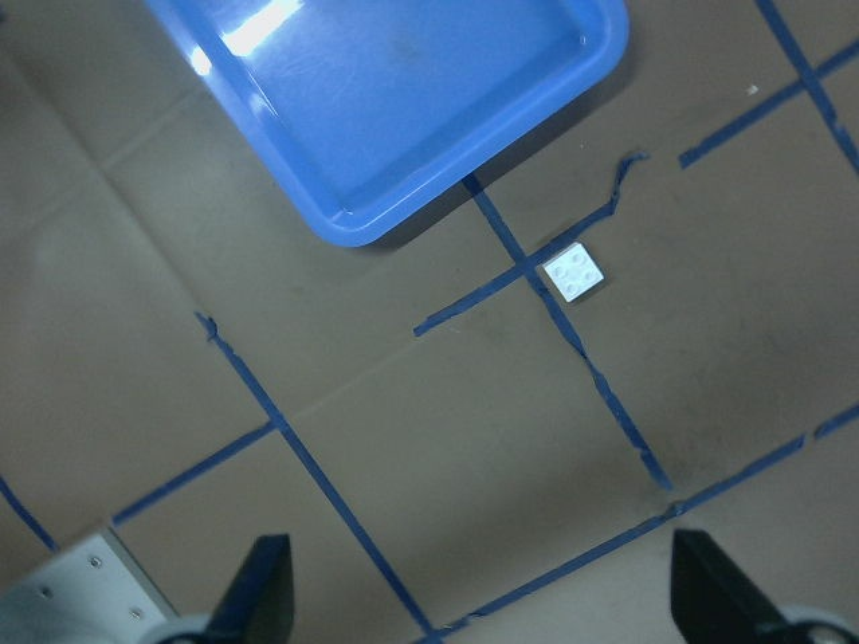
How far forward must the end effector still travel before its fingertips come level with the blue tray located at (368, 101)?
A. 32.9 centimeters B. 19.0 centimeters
A.

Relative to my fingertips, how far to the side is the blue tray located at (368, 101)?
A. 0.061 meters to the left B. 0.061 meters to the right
A.

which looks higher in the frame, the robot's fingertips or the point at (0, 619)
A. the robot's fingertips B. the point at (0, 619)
A.

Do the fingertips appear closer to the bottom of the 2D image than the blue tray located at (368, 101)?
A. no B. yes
B.

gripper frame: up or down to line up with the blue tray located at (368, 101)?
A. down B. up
B.

